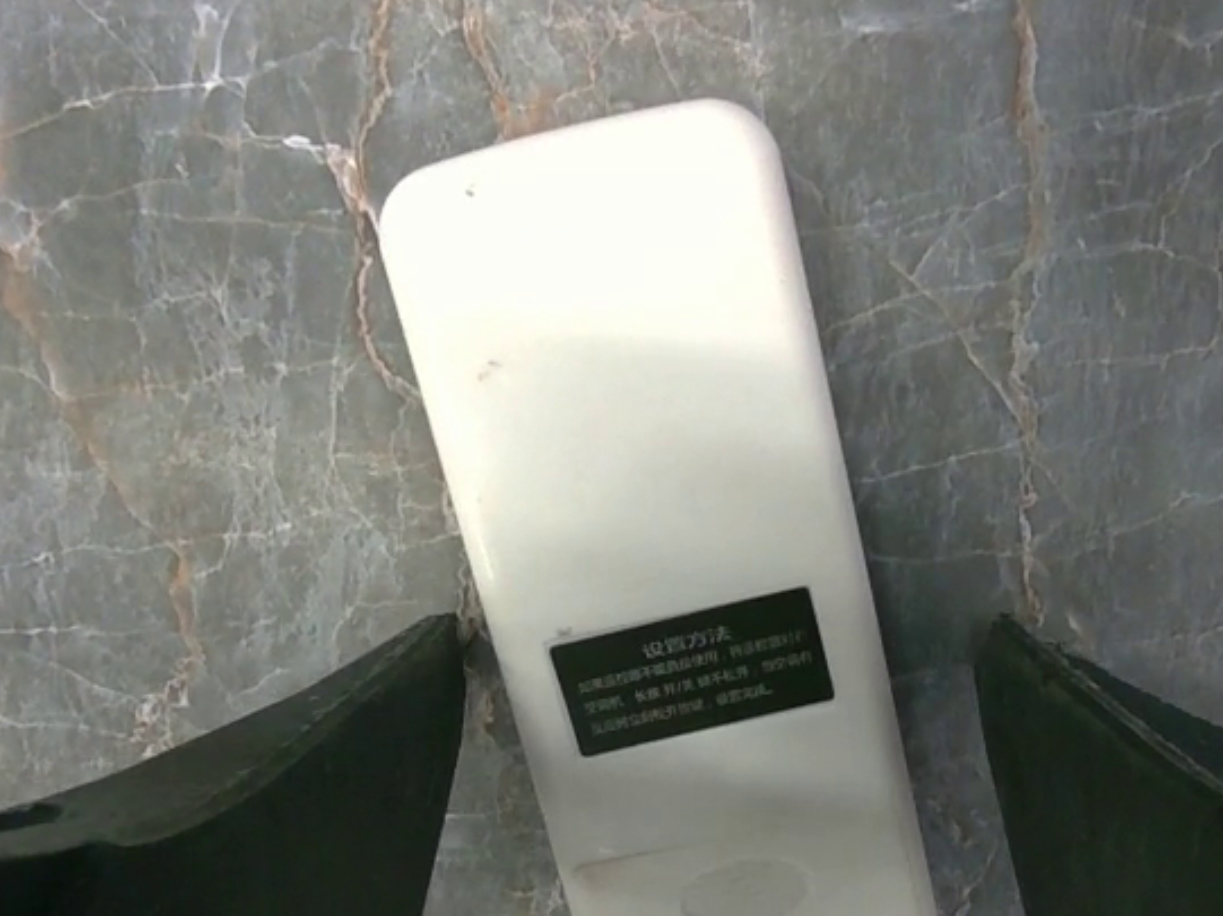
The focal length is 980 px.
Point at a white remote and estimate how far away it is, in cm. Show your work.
Position in the image: (591, 256)
Opposite edges: (490, 622), (857, 536)
Span in pixels = √((857 − 490)² + (622 − 536)²) = 377 px
Real span ≈ 5.2 cm
Depth = focal length × real span / span in pixels = 980 × 5.2 / 377 = 13.5 cm
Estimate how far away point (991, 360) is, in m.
0.145
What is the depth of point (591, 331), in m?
0.128
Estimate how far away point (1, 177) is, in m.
0.141
